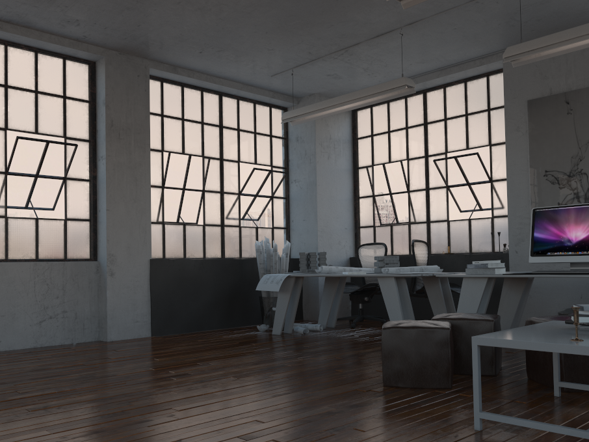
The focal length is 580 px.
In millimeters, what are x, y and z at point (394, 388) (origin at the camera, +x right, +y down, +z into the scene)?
(647, 1077, 3687)

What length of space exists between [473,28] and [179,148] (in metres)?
3.73

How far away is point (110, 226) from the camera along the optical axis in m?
6.37

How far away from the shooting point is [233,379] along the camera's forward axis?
4.07 metres

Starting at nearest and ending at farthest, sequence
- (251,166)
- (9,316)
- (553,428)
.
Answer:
(553,428)
(9,316)
(251,166)

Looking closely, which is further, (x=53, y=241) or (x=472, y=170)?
(x=472, y=170)

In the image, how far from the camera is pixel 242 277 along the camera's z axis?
25.0ft

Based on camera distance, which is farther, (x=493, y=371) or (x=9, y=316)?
(x=9, y=316)

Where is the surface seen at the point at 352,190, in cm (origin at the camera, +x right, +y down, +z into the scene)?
(88, -46, 883)

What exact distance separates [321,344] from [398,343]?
7.08 feet

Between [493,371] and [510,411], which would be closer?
[510,411]

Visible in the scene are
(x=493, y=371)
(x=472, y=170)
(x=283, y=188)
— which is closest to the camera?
(x=493, y=371)

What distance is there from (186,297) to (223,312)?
2.00ft

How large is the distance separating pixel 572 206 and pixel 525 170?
78.4 inches

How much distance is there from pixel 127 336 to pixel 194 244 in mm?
1553

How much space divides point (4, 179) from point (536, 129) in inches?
227

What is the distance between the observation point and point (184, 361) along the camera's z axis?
4.85 m

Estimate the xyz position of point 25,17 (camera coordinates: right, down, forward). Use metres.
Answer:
(-2.63, -1.98, 5.66)

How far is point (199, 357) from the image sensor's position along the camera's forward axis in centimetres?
509

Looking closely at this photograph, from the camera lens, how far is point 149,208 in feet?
22.1

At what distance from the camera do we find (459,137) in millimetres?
7642

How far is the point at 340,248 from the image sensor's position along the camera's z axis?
854 centimetres

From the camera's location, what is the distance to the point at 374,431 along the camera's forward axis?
273 cm
